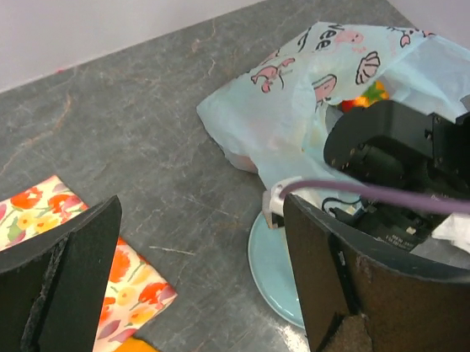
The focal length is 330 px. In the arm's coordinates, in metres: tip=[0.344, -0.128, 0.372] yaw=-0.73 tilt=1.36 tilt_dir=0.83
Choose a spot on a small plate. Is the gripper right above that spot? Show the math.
Small plate: at (270, 265)
Going straight down, the gripper lands at: (189, 291)
Offset right in the image: about 0.120 m
Offset up in the image: about 0.036 m
Image right, in the arm's axes = (cos(yaw), sin(yaw)) = (cos(-0.73), sin(-0.73)) = (0.745, -0.667)
Image up, in the arm's axes = (-sin(yaw), cos(yaw)) = (0.667, 0.745)
Move = offset right * image right + offset up * image up = 0.120 * (0.745, -0.667) + 0.036 * (0.667, 0.745) = (0.113, -0.053) m
Goal = tip + move = (0.344, -0.128) + (0.113, -0.053) = (0.457, -0.181) m
Length of the move = sqrt(0.113^2 + (-0.053)^2) = 0.125 m
Lined up (within 0.02 m)? 0.125 >= 0.02, so no
